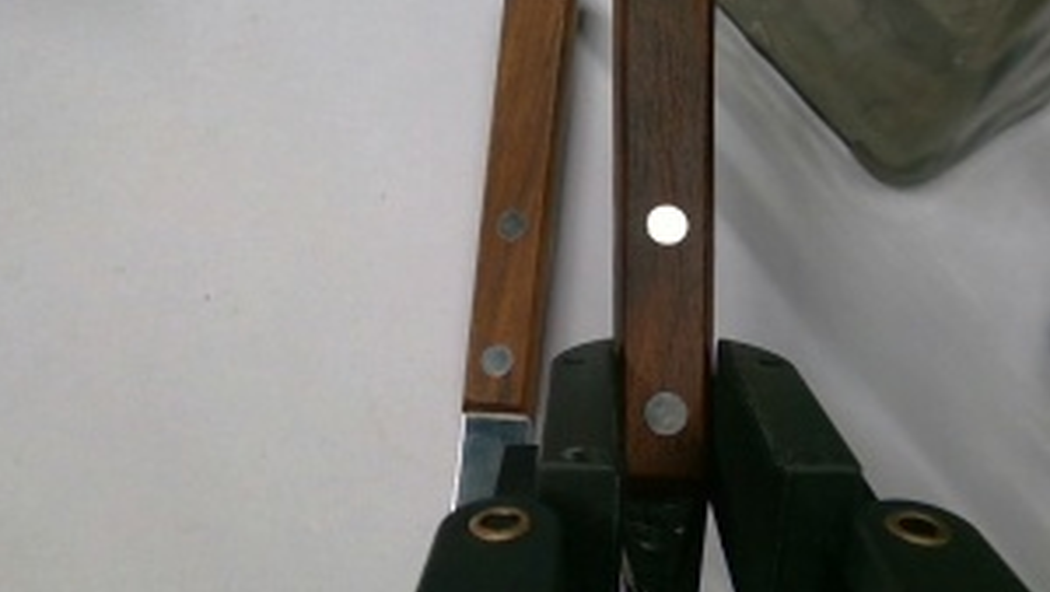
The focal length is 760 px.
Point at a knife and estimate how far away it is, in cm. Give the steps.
Position in the image: (540, 22)
Edge pixels: (482, 239), (551, 247)
Size in the image = sqrt((551 - 482)^2 + (247 - 239)^2) = 69 px
Actual size ≈ 1.4 cm
Distance = focal length * actual size / size in the image = 760 * 1.4 / 69 = 15.4 cm
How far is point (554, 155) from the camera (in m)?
0.155
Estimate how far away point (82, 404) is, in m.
0.157
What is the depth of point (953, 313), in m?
0.145
